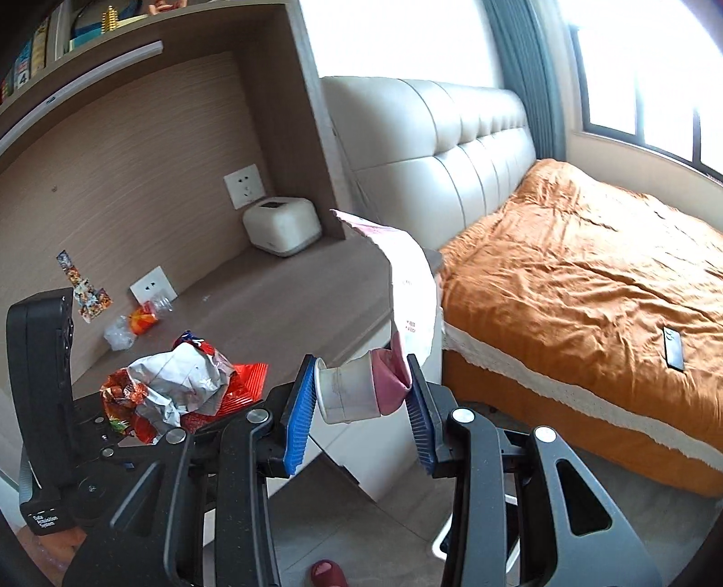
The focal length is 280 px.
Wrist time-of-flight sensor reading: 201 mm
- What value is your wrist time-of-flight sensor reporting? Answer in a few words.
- 201 mm
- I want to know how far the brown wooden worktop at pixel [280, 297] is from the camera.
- 0.432 m.
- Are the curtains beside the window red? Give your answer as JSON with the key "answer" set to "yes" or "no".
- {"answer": "no"}
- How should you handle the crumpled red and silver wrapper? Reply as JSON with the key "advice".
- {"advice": "Pinch it lightly and lift it slowly, since it is thin and could tear or spill anything inside."}
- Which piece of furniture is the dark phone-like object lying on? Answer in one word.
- Bed
